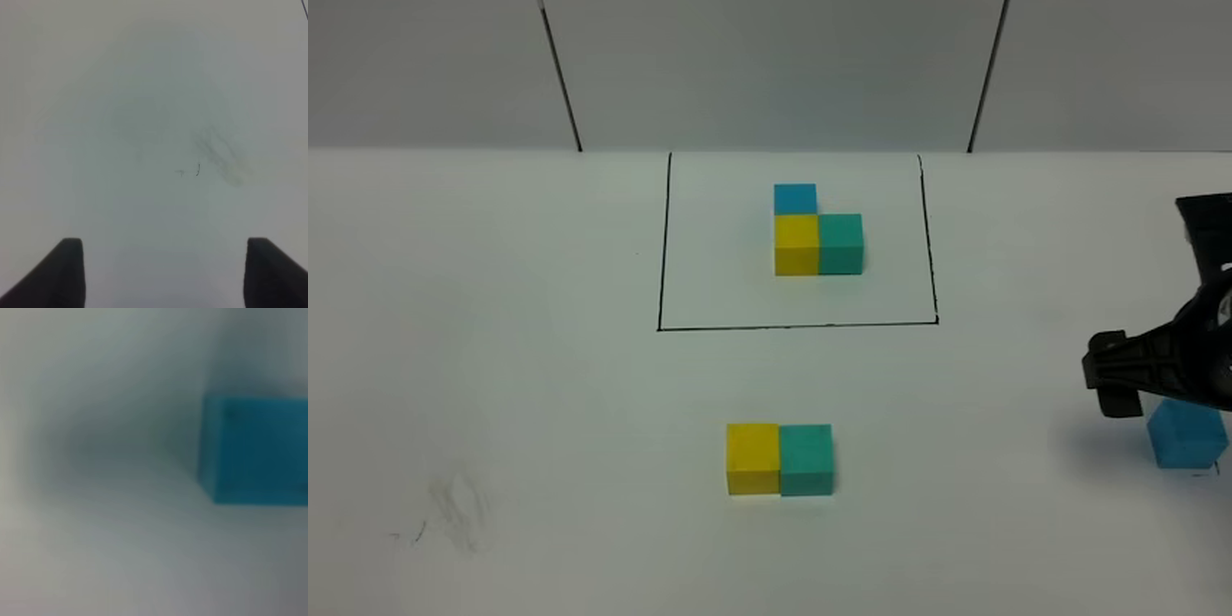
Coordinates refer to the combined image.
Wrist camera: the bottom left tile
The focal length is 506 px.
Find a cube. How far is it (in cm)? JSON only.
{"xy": [265, 450], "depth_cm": 18.4}
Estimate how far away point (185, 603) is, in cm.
22.4
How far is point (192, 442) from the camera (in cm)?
22.0
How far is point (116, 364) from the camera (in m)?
0.216
